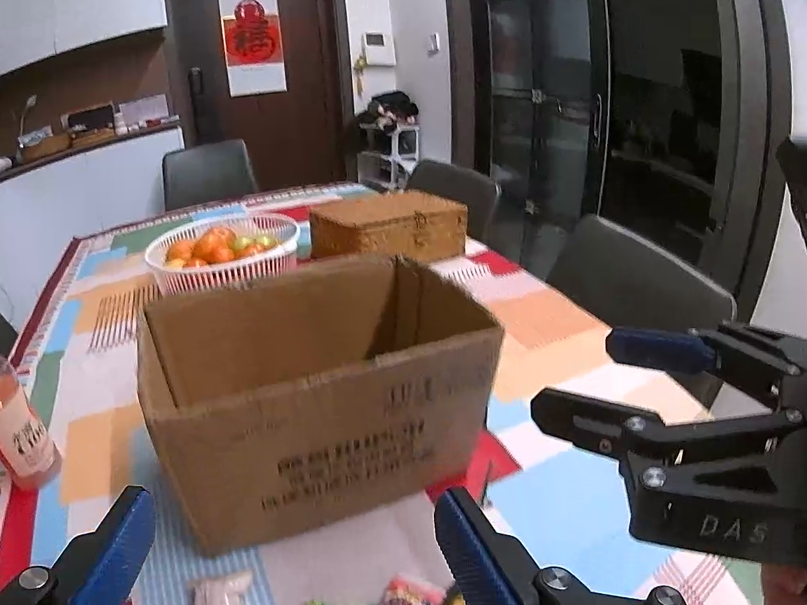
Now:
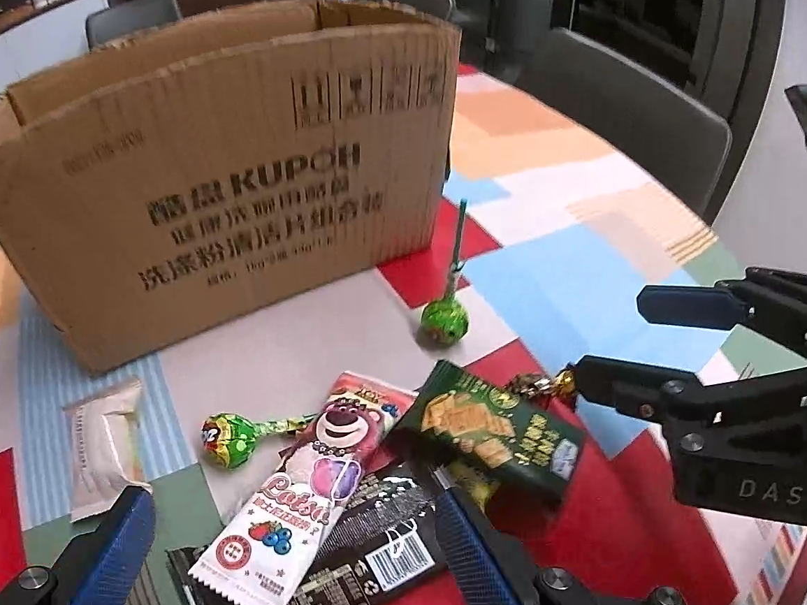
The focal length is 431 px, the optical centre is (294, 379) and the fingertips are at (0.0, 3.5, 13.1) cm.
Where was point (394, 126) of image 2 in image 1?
[450, 404]
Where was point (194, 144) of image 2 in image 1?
[316, 428]
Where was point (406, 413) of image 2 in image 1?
out of view
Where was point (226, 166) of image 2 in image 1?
[334, 439]
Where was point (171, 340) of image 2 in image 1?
[270, 538]
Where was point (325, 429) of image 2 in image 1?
out of view
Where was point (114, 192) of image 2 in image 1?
[258, 454]
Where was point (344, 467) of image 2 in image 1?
out of view
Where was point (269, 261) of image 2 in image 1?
[350, 493]
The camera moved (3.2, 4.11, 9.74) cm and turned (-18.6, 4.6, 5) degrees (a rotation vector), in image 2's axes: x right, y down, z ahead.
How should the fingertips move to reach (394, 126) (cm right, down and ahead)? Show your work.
In image 1: (450, 404)
Lens distortion: too large to triangulate
Depth ≈ 17.7 cm
Right of the camera ≈ 4.8 cm
Down from the camera ≈ -12.2 cm
Offset = (right, down, depth) - fingertips = (4.8, -12.2, 17.7) - (0.0, 3.5, 13.1) = (4.8, -15.7, 4.6) cm
Would the fingertips close on that exact spot? no
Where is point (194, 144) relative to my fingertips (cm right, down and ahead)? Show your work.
In image 1: (316, 428)
Lens distortion: too large to triangulate
Depth ≈ 15.0 cm
Right of the camera ≈ -4.0 cm
Down from the camera ≈ -9.3 cm
Offset = (right, down, depth) - fingertips = (-4.0, -9.3, 15.0) - (0.0, 3.5, 13.1) = (-4.0, -12.8, 1.9) cm
Would the fingertips close on that exact spot? no
